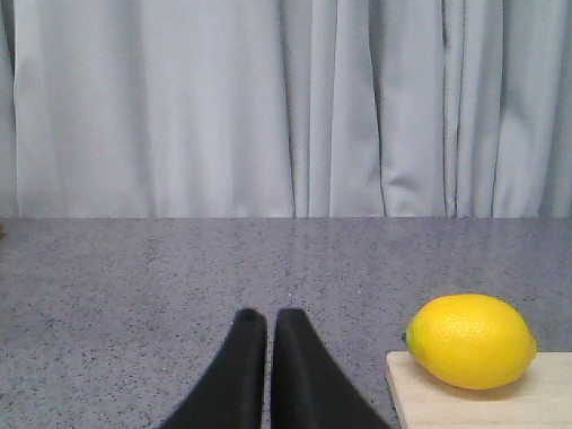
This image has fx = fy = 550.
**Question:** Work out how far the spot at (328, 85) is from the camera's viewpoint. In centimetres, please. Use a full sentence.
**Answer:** The camera depth at the spot at (328, 85) is 68.6 cm.

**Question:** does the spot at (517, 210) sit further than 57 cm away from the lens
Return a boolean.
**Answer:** True

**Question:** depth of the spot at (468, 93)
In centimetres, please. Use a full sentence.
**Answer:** The image puts the spot at (468, 93) at a depth of 69.0 cm.

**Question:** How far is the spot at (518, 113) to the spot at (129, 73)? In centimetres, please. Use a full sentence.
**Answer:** The vector from the spot at (518, 113) to the spot at (129, 73) has a length of 50.1 cm.

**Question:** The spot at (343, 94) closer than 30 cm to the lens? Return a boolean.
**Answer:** False

